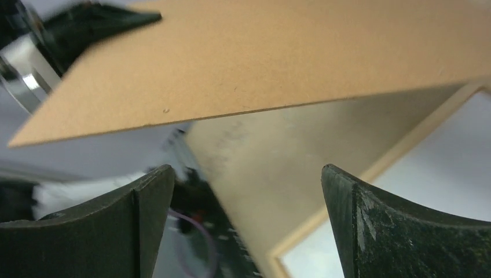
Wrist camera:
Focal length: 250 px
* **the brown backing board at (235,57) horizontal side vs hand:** Left.
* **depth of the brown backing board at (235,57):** 0.22 m.
